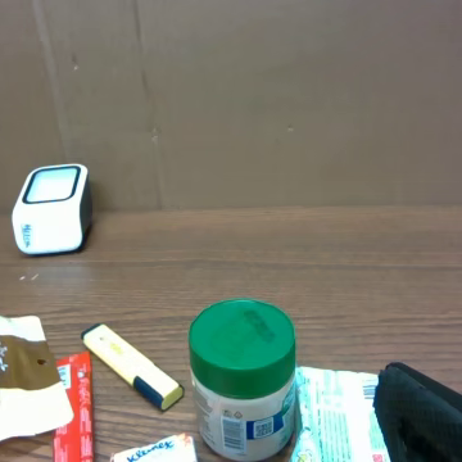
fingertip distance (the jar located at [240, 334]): 163mm
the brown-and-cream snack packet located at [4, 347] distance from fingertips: 303mm
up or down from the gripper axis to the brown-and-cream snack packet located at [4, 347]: down
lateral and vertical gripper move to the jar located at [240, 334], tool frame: 37mm right, 91mm down
